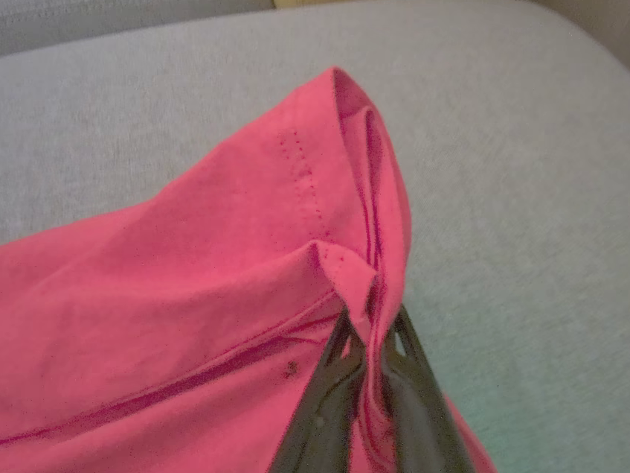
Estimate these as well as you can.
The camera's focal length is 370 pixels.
From the camera's viewpoint, the farther of point column 535, row 74 and point column 100, row 265 is point column 535, row 74.
The estimated depth of point column 12, row 131 from the camera is 28.9 centimeters.
Relative to the camera, point column 605, row 391 sits at a depth of 14.5 centimeters.
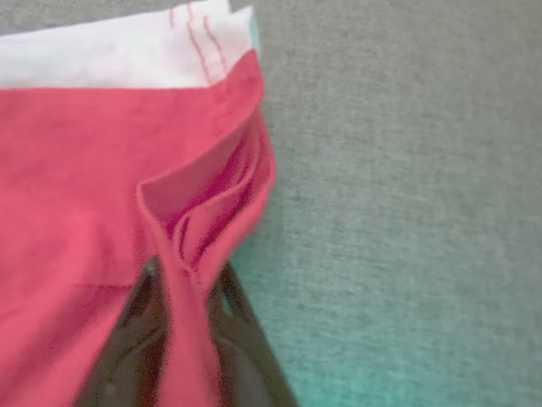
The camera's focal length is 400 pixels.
From the camera's viewpoint, the farther of point column 323, row 316 and point column 465, row 167 is point column 465, row 167.
The estimated depth of point column 535, row 402 from the camera is 10.1 centimeters.
Relative to the camera, point column 522, row 307 sits at a depth of 11.1 centimeters.
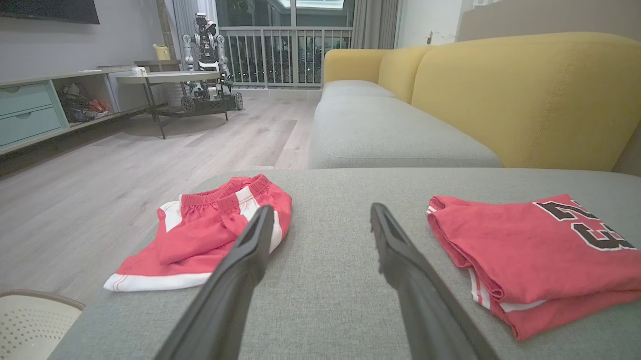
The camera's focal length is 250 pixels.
From the camera's viewpoint, the farther of point column 91, row 58 and point column 268, row 40 is point column 268, row 40.
The estimated depth of point column 402, row 200 from the camera is 39.1 centimeters.
Relative to the camera, point column 188, row 165 sits at a depth of 149.9 centimeters.
